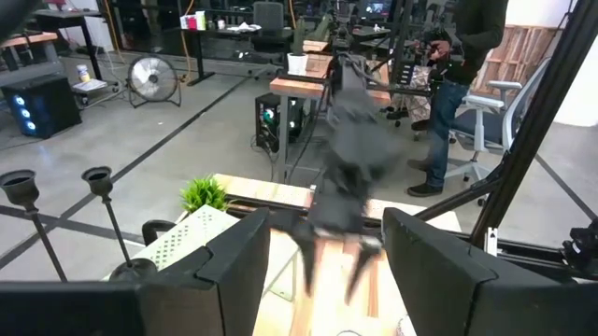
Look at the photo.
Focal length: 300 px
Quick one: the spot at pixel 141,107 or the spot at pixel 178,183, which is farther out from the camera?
The spot at pixel 141,107.
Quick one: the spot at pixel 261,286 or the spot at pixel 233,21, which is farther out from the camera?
The spot at pixel 233,21.
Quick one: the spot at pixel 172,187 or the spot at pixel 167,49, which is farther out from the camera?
The spot at pixel 167,49.
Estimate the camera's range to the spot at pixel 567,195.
About 235 cm.
